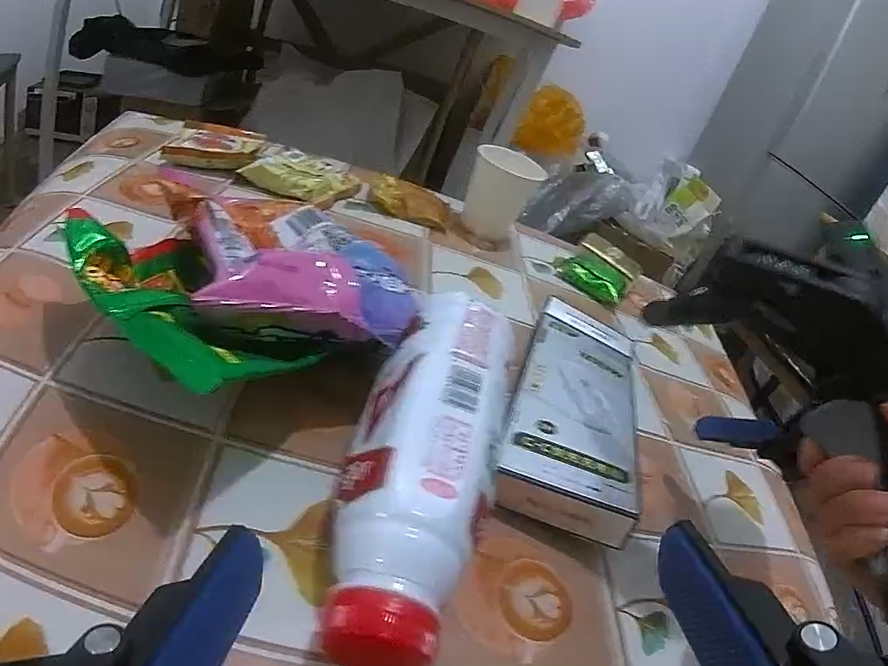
Suppose the image were accidentally flipped horizontally. Would the green wrapper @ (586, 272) then show up to the right or left of the bottle @ (413, 495)?
=> left
To approach the green wrapper from the side away from the green packet @ (167, 319), do I come in from the right or left, in the camera view?
=> right
If the white paper cup stays put and the green packet @ (167, 319) is nudged sideways toward it, is the green packet @ (167, 319) nudged right or left?
=> right
If you set aside whichever of the bottle @ (413, 495) and the green wrapper is farther from the camera, is the green wrapper what remains?
=> no
To focus on the white paper cup instead of the green packet @ (167, 319), should a photographer set the lens nearer or farther?
=> farther
